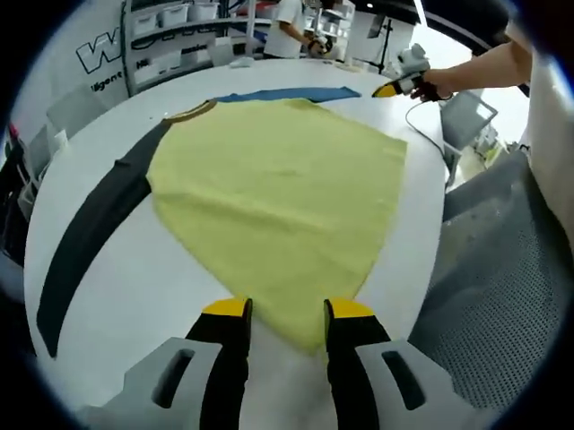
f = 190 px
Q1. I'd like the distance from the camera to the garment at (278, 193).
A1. The depth of the garment at (278, 193) is 19.7 cm.

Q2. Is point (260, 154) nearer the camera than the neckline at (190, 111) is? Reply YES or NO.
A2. YES.

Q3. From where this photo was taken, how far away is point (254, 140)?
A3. From where the picture was taken, point (254, 140) is about 25.4 cm away.

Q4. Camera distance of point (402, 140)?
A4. The range from the camera to point (402, 140) is 32.6 cm.

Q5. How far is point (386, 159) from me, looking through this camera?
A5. The camera is separated from point (386, 159) by 26.3 cm.

